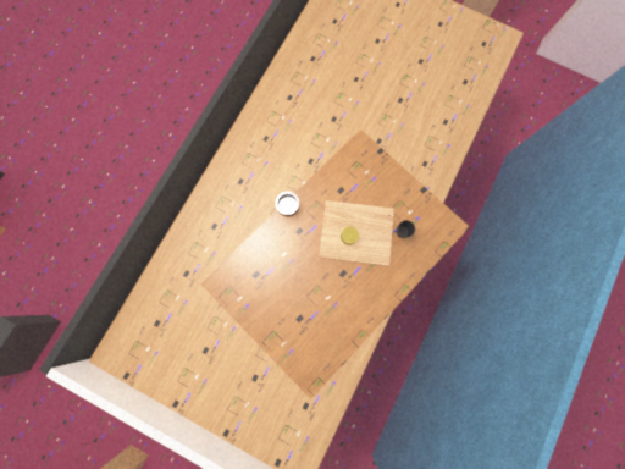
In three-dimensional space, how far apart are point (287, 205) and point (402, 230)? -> 35 centimeters
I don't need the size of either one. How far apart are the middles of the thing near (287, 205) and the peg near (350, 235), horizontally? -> 20 centimeters
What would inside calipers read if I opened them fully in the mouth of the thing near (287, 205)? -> 6 centimeters
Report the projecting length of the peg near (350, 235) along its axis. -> 3 centimeters
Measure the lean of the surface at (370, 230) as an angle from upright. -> 90 degrees
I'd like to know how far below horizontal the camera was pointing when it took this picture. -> 79 degrees
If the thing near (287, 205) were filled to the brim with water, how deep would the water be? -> 4 centimeters
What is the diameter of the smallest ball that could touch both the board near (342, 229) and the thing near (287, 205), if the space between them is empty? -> 8 centimeters
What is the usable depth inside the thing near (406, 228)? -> 5 centimeters
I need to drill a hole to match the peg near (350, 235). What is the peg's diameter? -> 5 centimeters
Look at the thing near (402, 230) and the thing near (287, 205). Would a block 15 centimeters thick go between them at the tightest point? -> yes
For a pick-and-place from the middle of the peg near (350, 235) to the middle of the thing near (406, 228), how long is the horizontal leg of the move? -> 16 centimeters
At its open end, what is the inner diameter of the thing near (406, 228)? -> 5 centimeters
